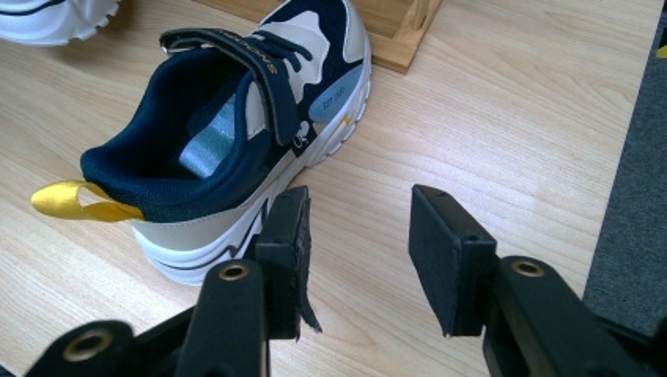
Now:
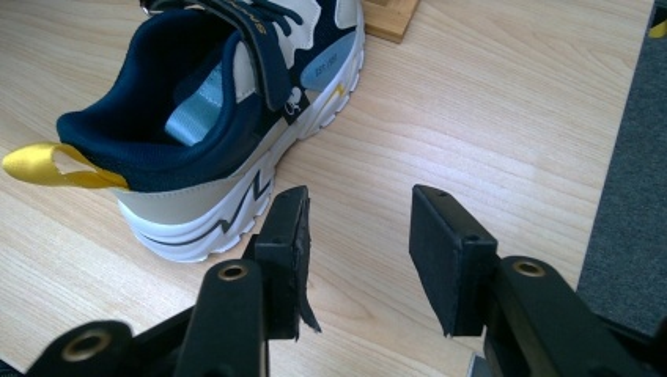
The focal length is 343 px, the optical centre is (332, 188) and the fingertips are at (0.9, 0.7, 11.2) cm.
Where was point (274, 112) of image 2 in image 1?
[282, 146]
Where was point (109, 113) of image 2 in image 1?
[127, 148]
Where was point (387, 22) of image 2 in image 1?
[394, 54]
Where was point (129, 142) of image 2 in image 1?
[146, 178]
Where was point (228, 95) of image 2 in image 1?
[240, 132]
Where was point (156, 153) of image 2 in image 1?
[171, 188]
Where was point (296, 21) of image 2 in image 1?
[306, 57]
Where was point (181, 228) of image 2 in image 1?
[192, 254]
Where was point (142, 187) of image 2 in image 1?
[156, 218]
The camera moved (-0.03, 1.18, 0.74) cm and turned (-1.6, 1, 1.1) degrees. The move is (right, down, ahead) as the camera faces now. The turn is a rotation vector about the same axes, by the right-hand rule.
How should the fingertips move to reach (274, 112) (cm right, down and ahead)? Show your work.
Match in image 1: (282, 146)
Lens distortion: small
With the camera's turn undone = (282, 146) rotated by (1.6, -1, -1.1) degrees = (275, 137)
Parallax in y = 137 - 112 = 25 px
Pixels from centre = 137 - 188 = -51 px
Depth = (focal length × move down - pixels from centre × move ahead) / parallax = (343 × 1.18 - (-51) × 0.74) / 25 = (404.74 - (-37.74)) / 25 = 442.48 / 25 = 17.7 cm
Right of the camera = (x - centre x) × depth / focal length = (274 - 332) × 17.7 / 343 = -3.0 cm
Down from the camera = (y - centre y) × depth / focal length = (112 - 188) × 17.7 / 343 = -3.9 cm
From the fingertips = (right, down, depth) - fingertips = (-3.0, -3.9, 17.7) - (0.9, 0.7, 11.2) = (-3.9, -4.6, 6.5) cm
Would the fingertips close on that exact spot? no
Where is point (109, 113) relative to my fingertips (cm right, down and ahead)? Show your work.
Match in image 1: (127, 148)
Lens distortion: small
With the camera's turn undone = (127, 148) rotated by (1.6, -1, -1.1) degrees = (117, 142)
Parallax in y = 142 - 113 = 29 px
Pixels from centre = 142 - 188 = -46 px
Depth = (focal length × move down - pixels from centre × move ahead) / parallax = (343 × 1.18 - (-46) × 0.74) / 29 = (404.74 - (-34.04)) / 29 = 438.78 / 29 = 15.1 cm
Right of the camera = (x - centre x) × depth / focal length = (109 - 332) × 15.1 / 343 = -9.8 cm
Down from the camera = (y - centre y) × depth / focal length = (113 - 188) × 15.1 / 343 = -3.3 cm
From the fingertips = (right, down, depth) - fingertips = (-9.8, -3.3, 15.1) - (0.9, 0.7, 11.2) = (-10.7, -4.0, 3.9) cm
Would the fingertips close on that exact spot? no
